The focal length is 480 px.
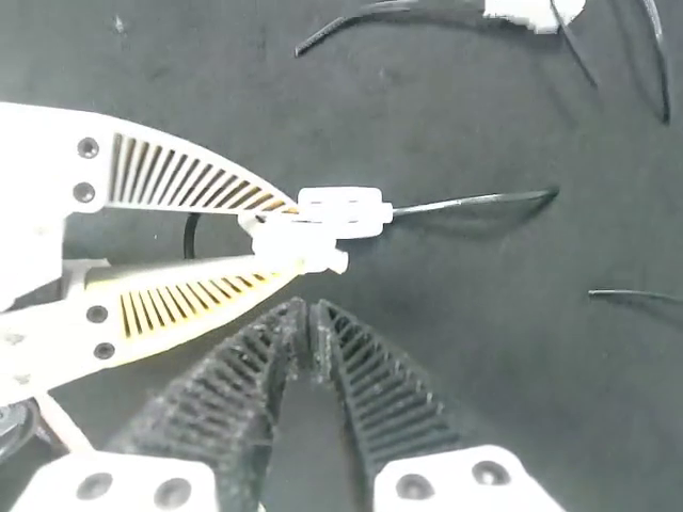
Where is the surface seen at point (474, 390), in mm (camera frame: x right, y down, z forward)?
(89, 90, 311)

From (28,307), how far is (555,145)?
317 mm

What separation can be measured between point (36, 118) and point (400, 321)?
9.39 inches

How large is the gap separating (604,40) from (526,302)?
187 mm

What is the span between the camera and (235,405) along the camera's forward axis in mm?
84

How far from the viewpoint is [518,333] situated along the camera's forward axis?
1.042 feet

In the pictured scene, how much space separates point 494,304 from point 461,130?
11.6cm

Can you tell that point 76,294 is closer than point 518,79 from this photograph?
Yes

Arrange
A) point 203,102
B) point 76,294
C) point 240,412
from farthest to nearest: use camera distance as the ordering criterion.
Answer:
point 203,102
point 76,294
point 240,412

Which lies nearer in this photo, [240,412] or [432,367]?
[240,412]

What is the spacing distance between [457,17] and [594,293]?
0.206 m

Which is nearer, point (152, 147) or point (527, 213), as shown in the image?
point (152, 147)

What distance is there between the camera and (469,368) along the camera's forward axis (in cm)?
31.1

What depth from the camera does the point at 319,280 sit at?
0.989ft

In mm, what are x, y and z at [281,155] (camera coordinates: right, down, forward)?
(-34, -59, 303)

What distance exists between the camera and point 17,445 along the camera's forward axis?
0.864ft

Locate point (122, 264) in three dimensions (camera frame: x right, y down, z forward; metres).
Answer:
(-0.125, 0.008, 0.286)

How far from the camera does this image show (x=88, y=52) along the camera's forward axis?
0.289 m

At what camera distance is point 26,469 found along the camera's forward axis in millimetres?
265

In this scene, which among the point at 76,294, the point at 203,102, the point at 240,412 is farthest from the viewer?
the point at 203,102

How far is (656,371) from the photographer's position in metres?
0.333

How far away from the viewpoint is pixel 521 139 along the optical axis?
1.063ft
